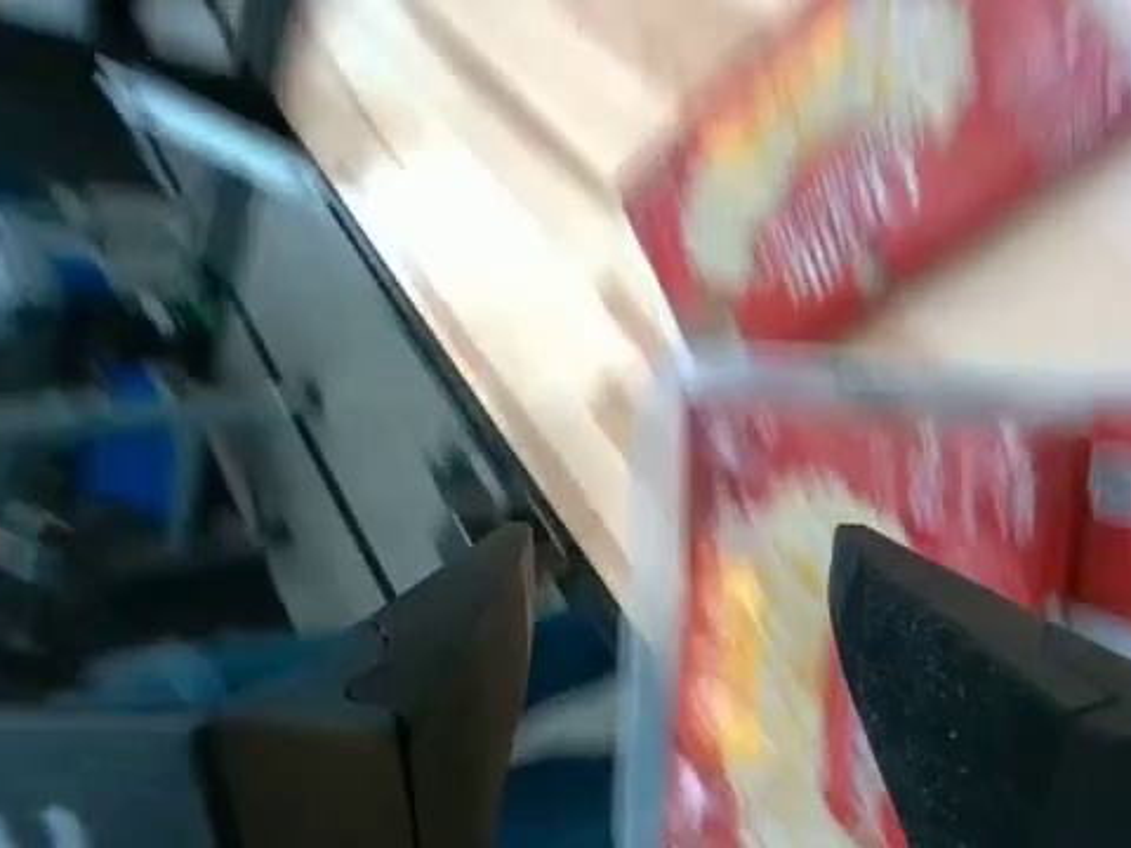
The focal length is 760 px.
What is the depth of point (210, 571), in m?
2.778
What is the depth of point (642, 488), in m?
0.347
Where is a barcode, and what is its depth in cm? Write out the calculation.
Pixel: (1118, 479)
Opposite edges: (1116, 444), (1116, 524)
Span in pixels = 524 - 444 = 80 px
Real span ≈ 1.9 cm
Distance = focal length × real span / span in pixels = 760 × 1.9 / 80 = 18.1 cm
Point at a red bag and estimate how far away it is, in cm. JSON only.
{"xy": [910, 114], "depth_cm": 22.8}
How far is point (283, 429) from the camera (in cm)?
275.1
